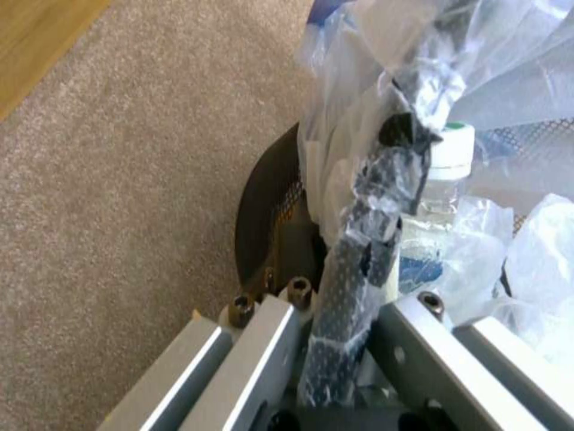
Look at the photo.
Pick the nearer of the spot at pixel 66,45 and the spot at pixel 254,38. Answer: The spot at pixel 66,45
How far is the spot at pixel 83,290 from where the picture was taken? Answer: 28.2 centimetres
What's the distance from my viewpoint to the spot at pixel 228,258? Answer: 33.9 centimetres
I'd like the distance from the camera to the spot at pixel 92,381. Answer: 27.2 centimetres
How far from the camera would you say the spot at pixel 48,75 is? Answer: 30.3 centimetres
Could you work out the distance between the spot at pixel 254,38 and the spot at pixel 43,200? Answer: 28.9 centimetres
